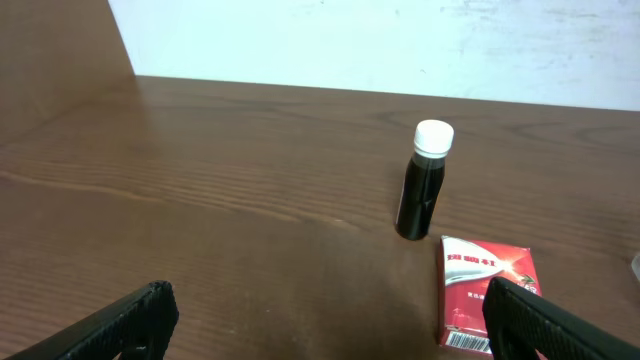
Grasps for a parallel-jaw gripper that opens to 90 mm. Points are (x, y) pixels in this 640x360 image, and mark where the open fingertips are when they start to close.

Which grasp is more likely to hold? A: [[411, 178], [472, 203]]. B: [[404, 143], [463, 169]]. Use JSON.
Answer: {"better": "B", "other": "misses"}

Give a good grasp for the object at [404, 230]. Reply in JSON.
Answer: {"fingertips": [[398, 155], [459, 167]]}

